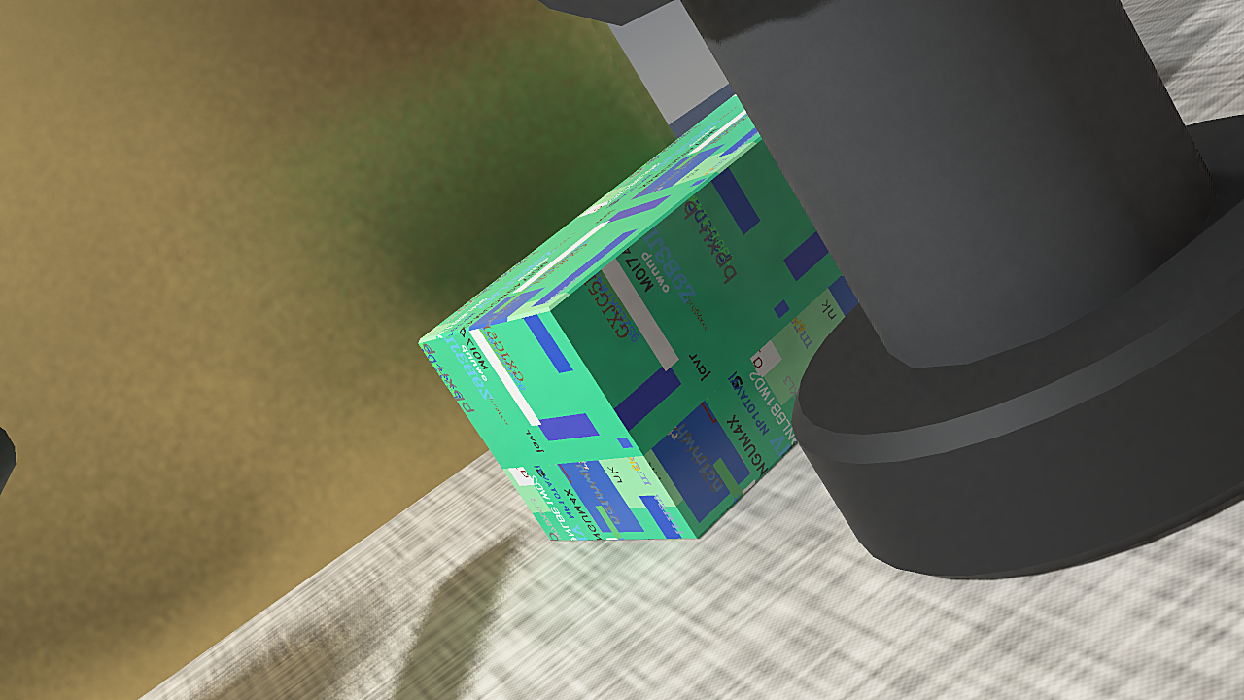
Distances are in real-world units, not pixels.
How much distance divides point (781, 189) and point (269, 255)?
0.21m

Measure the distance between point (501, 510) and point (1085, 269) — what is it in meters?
0.27

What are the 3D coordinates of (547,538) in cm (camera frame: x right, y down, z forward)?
(-2.2, 5.5, 48.0)

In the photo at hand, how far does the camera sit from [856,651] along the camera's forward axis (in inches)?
12.52

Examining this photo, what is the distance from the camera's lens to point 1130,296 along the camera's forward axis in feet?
0.99

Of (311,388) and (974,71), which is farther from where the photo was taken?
(311,388)

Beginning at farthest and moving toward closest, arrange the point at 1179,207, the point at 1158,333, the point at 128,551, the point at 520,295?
1. the point at 128,551
2. the point at 520,295
3. the point at 1179,207
4. the point at 1158,333

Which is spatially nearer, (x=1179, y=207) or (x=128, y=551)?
(x=1179, y=207)

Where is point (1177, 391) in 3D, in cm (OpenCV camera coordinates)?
(9.5, 0.7, 28.1)

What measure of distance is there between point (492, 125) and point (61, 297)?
16.1 centimetres

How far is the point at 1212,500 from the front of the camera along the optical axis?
28.8 centimetres

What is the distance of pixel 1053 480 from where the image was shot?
0.953 ft

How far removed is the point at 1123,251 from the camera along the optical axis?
0.30 m

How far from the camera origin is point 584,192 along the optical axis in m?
0.61

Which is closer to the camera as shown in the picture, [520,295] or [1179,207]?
[1179,207]

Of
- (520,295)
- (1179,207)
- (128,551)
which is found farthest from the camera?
(128,551)

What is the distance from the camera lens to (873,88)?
296mm

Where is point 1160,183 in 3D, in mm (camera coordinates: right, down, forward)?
(100, -31, 305)

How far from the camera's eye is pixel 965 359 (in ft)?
1.04

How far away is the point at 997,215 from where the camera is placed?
0.984 feet

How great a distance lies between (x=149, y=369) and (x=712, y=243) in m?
0.23

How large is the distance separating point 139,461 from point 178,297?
5.8 centimetres

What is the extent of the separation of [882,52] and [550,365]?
0.484 feet
